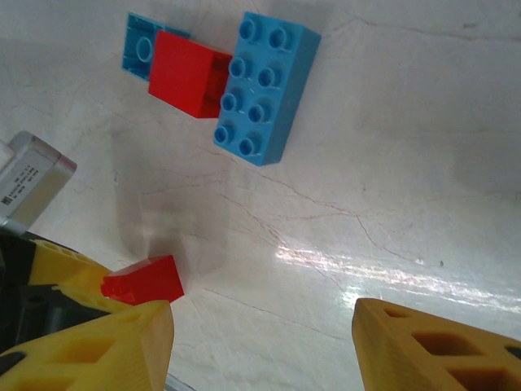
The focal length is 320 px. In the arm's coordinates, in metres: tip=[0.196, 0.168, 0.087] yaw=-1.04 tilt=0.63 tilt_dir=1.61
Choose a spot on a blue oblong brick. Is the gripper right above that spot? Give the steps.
Blue oblong brick: pixel (264, 89)
Spot straight below the gripper: (346, 243)
Gap right in the picture ≈ -0.033 m
Gap up in the picture ≈ 0.073 m
Picture right, in the arm's axes = (cos(yaw), sin(yaw)) = (cos(-1.04), sin(-1.04)) = (0.506, -0.862)
Picture up, in the arm's axes = (-sin(yaw), cos(yaw)) = (0.862, 0.506)
Move = gap right × picture right + gap up × picture up = -0.033 × (0.506, -0.862) + 0.073 × (0.862, 0.506) = (0.046, 0.065) m
Goal = tip + move = (0.196, 0.168) + (0.046, 0.065) = (0.242, 0.233) m
Distance to move = √(0.046² + 0.065²) = 0.080 m
Lined up (within 0.02 m)? 0.080 ≥ 0.02, so no
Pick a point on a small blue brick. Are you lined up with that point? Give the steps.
Small blue brick: pixel (142, 45)
Spot straight below the gripper: (346, 243)
Gap right in the picture ≈ -0.113 m
Gap up in the picture ≈ 0.104 m
Picture right, in the arm's axes = (cos(yaw), sin(yaw)) = (cos(-1.04), sin(-1.04)) = (0.506, -0.862)
Picture up, in the arm's axes = (-sin(yaw), cos(yaw)) = (0.862, 0.506)
Move = gap right × picture right + gap up × picture up = -0.113 × (0.506, -0.862) + 0.104 × (0.862, 0.506) = (0.032, 0.150) m
Goal = tip + move = (0.196, 0.168) + (0.032, 0.150) = (0.228, 0.318) m
Distance to move = √(0.032² + 0.150²) = 0.153 m
Lined up (within 0.02 m)? 0.153 ≥ 0.02, so no
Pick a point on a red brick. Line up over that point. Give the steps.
Red brick: pixel (189, 73)
Spot straight below the gripper: (346, 243)
Gap right in the picture ≈ -0.067 m
Gap up in the picture ≈ 0.082 m
Picture right, in the arm's axes = (cos(yaw), sin(yaw)) = (cos(-1.04), sin(-1.04)) = (0.506, -0.862)
Picture up, in the arm's axes = (-sin(yaw), cos(yaw)) = (0.862, 0.506)
Move = gap right × picture right + gap up × picture up = -0.067 × (0.506, -0.862) + 0.082 × (0.862, 0.506) = (0.037, 0.099) m
Goal = tip + move = (0.196, 0.168) + (0.037, 0.099) = (0.233, 0.267) m
Distance to move = √(0.037² + 0.099²) = 0.106 m
Lined up before moving (within 0.02 m)? 0.106 ≥ 0.02, so no
